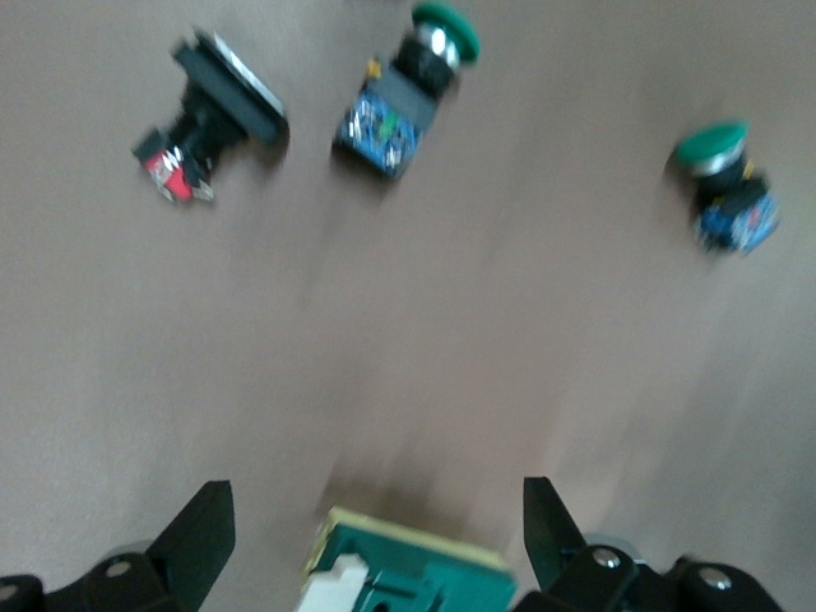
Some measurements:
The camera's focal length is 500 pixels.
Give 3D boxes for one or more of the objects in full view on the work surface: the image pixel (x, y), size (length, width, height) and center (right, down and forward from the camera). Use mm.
green push button switch: [718, 139], [33, 13, 34], [181, -99, 297] mm

